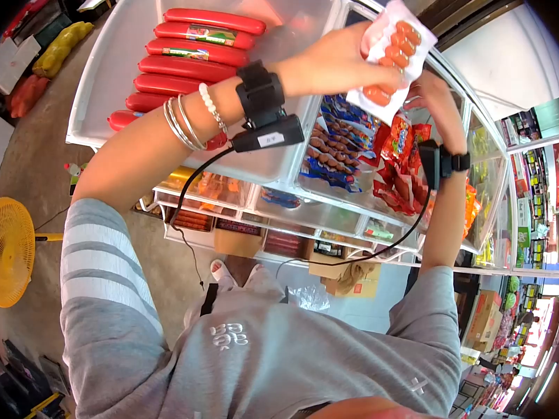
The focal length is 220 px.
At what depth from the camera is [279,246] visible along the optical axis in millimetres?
960

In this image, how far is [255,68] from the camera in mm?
143

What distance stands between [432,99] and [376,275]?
4.147 feet

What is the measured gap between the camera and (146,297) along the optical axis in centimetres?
17.8

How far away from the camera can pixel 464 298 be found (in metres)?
1.134

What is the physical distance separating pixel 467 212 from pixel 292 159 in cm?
49.2

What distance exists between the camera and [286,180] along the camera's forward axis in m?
0.252

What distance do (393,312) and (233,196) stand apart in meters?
0.620

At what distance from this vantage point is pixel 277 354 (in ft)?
0.715

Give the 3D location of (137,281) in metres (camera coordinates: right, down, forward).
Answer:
(-0.141, 0.071, 0.170)

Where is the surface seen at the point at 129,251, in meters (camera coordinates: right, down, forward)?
(-0.143, 0.039, 0.166)

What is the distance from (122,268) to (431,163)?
1.233 ft

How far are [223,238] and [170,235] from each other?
263mm

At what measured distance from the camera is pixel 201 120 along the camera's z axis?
16.0 cm

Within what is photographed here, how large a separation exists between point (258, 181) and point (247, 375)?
0.210 metres

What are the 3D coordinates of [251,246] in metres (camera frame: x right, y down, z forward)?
(-0.121, 0.159, 0.923)

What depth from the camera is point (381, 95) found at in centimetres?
17.3

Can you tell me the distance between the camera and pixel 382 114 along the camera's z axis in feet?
0.631
